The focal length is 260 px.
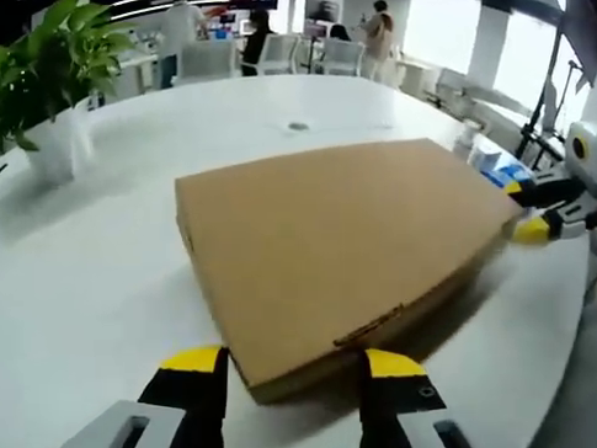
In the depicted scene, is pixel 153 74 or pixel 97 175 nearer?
pixel 97 175

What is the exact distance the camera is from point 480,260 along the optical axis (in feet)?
0.536

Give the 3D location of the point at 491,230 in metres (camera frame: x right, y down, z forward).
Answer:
(0.149, 0.004, 0.160)

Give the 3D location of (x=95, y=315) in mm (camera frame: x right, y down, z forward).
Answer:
(-188, 84, 176)

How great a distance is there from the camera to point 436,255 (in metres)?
0.136

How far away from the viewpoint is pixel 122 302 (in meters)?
0.193

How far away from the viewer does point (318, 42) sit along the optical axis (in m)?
2.943

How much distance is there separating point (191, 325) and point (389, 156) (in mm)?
222

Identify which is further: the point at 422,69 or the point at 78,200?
the point at 422,69

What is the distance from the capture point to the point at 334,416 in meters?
0.146

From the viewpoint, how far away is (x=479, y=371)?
6.57 inches

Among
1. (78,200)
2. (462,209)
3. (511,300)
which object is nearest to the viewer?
(462,209)

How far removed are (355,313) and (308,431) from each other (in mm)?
109

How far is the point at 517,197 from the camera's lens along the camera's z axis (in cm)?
21.7

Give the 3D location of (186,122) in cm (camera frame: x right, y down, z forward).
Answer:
(-24.7, -22.7, 50.9)

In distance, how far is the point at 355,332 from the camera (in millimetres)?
100

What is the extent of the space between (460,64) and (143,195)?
502.7cm

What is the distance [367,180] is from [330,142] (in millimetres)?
306

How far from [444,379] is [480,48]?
4.986 m

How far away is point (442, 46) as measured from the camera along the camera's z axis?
131.00 inches

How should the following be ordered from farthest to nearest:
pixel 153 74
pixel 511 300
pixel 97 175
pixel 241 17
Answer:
pixel 241 17 → pixel 153 74 → pixel 97 175 → pixel 511 300

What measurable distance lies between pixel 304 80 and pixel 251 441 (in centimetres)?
103.8

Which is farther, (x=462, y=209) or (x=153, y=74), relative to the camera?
(x=153, y=74)
